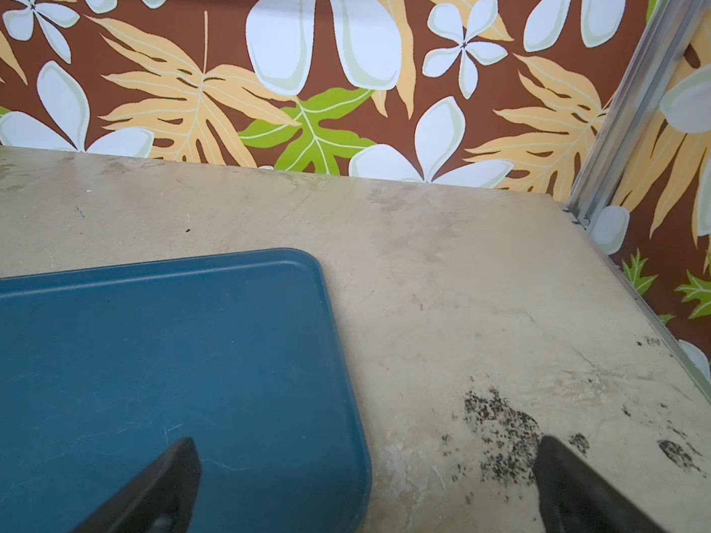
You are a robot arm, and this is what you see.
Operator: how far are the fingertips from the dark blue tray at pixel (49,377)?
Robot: 23.2 cm.
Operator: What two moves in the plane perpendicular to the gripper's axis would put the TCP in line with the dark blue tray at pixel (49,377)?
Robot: 20.0 cm left, 6.7 cm down.
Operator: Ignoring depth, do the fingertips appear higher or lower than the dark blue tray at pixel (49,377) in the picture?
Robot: Lower.
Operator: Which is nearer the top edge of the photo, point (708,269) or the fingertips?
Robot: Point (708,269).
